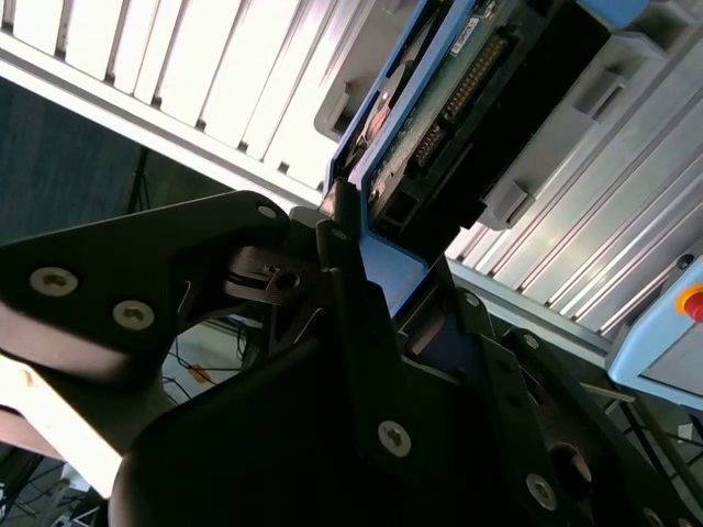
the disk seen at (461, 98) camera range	0.116 metres.
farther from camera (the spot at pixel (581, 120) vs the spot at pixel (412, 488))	The spot at pixel (581, 120).
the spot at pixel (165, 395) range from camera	0.071 metres.
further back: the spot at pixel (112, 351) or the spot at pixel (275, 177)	The spot at pixel (275, 177).
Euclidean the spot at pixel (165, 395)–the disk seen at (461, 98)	0.100 metres.
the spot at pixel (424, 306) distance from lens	0.134 metres.
